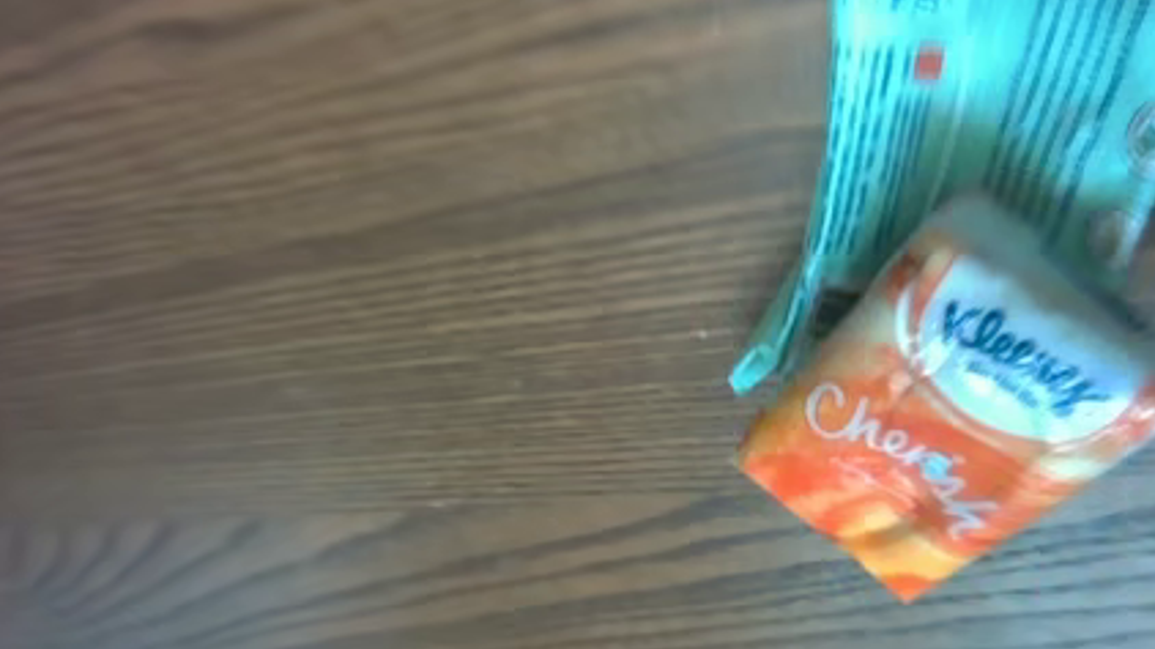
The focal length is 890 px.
How wide do my fingers need to spread to hold the orange packet near (978, 392)? Use mm. Digits only.
51
What depth would a depth sensor at the camera report for the orange packet near (978, 392)? Use mm. Digits only.
154
